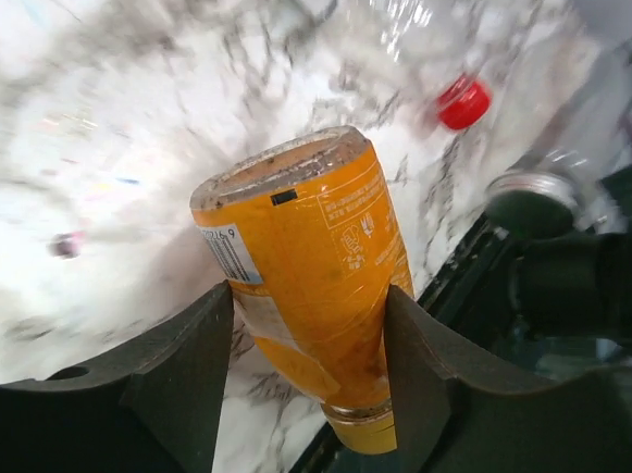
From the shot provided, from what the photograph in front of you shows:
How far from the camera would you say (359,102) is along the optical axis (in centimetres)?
25.2

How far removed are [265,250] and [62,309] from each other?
10.2 centimetres

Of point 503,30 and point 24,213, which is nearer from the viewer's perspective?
point 24,213

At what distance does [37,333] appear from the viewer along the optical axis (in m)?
0.161

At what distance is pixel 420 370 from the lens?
0.088 m

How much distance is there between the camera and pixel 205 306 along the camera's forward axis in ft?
0.394

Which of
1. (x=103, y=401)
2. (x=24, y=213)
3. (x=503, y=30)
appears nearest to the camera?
(x=103, y=401)

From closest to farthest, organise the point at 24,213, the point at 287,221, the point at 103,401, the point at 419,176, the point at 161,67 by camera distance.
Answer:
the point at 103,401, the point at 287,221, the point at 24,213, the point at 161,67, the point at 419,176

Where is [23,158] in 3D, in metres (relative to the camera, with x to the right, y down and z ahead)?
(-0.114, -0.030, 0.168)

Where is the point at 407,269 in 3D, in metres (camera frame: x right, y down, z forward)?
(0.031, 0.011, 0.144)

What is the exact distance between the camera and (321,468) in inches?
8.10

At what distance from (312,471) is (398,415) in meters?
0.114

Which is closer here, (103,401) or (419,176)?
(103,401)

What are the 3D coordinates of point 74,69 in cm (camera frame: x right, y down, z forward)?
(-10.2, -7.1, 18.1)

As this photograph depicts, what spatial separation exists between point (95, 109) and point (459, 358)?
0.577 ft

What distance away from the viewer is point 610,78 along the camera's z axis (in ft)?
1.334

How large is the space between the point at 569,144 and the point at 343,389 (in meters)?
0.272

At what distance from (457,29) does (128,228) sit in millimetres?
265

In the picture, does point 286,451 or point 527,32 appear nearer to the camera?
point 286,451

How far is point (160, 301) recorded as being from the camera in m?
0.183

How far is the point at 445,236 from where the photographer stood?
269 mm

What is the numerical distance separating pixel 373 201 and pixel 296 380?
6.6 centimetres

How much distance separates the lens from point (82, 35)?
0.607 ft
